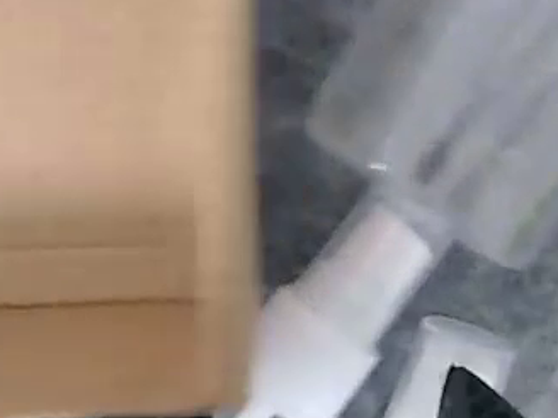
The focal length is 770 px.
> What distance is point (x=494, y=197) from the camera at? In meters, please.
0.143 meters.
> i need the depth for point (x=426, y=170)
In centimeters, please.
14.2 centimeters.
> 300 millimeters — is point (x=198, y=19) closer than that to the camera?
Yes.
